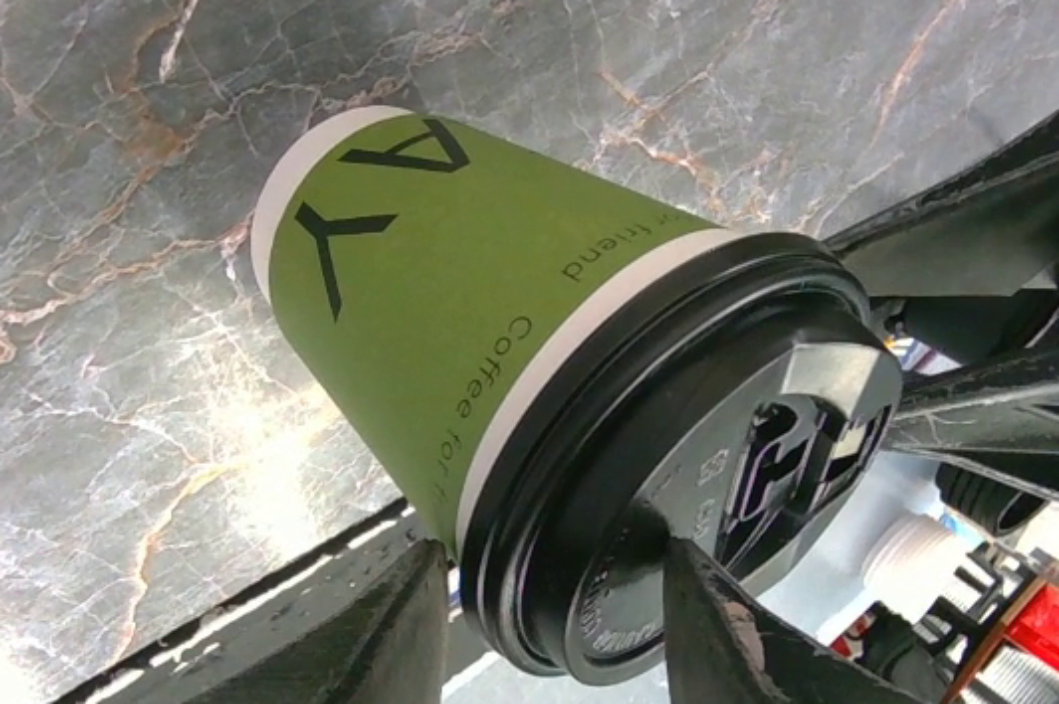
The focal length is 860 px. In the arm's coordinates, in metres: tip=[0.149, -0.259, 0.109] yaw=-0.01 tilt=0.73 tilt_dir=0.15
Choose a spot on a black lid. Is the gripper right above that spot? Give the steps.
Black lid: at (699, 432)
Spot straight below the gripper: (552, 553)
Gap right in the picture ≈ 0.015 m
Gap up in the picture ≈ 0.031 m
Picture right, in the arm's axes = (cos(yaw), sin(yaw)) = (cos(-0.01), sin(-0.01)) = (1.000, -0.010)
Picture up, in the arm's axes = (-sin(yaw), cos(yaw)) = (0.010, 1.000)
Move = gap right × picture right + gap up × picture up = 0.015 × (1.000, -0.010) + 0.031 × (0.010, 1.000) = (0.015, 0.031) m
Target = tip + move = (0.149, -0.259) + (0.015, 0.031) = (0.164, -0.228) m
Distance to move = √(0.015² + 0.031²) = 0.034 m
Lined up (within 0.02 m)? 0.034 ≥ 0.02, so no
